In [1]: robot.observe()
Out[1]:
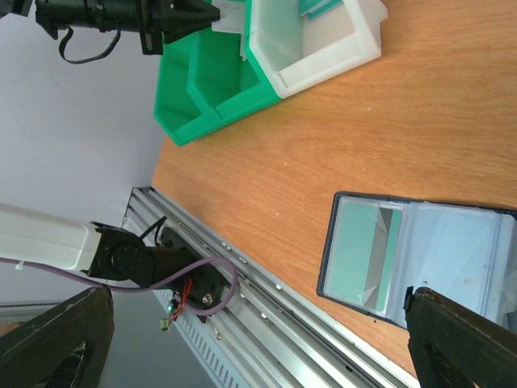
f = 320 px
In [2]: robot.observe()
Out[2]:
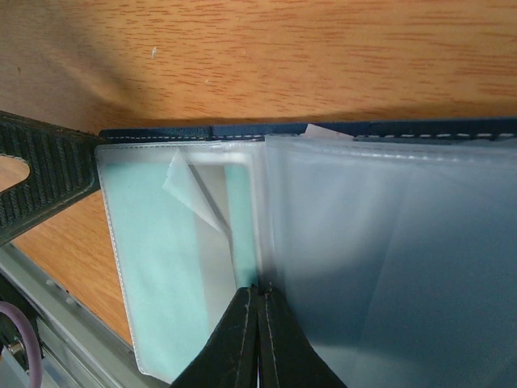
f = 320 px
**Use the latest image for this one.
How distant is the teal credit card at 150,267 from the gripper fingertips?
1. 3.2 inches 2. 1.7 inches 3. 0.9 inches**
2.

